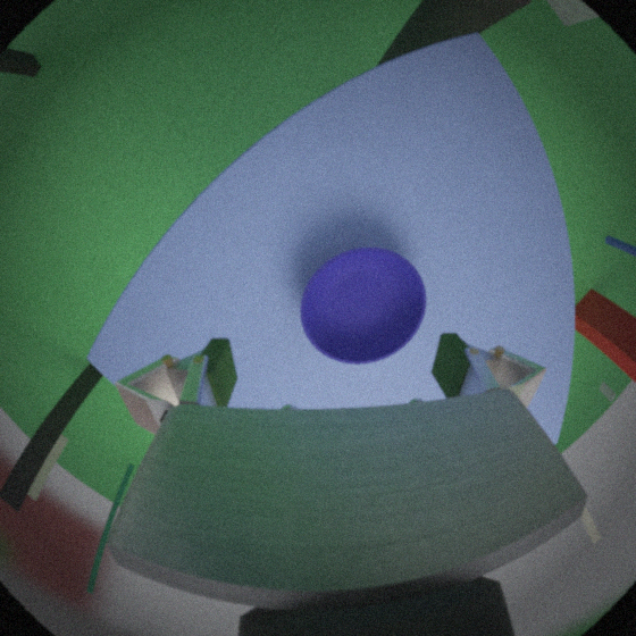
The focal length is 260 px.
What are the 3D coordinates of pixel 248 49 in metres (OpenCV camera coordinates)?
(-0.223, -0.857, 0.471)

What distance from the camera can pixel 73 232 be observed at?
68.7cm

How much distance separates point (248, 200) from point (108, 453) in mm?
2490

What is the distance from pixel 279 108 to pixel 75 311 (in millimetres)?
1256

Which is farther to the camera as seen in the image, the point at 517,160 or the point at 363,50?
the point at 363,50

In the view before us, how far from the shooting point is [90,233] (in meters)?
0.705

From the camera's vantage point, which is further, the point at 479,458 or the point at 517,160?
the point at 517,160

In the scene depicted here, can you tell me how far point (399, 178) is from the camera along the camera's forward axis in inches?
6.63

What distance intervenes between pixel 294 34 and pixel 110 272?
110.4 centimetres

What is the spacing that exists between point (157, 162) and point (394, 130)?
0.856m

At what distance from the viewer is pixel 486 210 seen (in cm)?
17.9

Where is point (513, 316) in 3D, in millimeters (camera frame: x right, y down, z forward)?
(222, -2, 232)

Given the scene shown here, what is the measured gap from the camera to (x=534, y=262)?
0.202 metres

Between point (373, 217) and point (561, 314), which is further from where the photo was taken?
point (561, 314)

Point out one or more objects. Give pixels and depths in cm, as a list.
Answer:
- bowl (362, 306): 21.3 cm

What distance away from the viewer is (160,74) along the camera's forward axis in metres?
0.467

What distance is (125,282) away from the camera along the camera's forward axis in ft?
2.686

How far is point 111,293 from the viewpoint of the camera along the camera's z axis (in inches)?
32.85
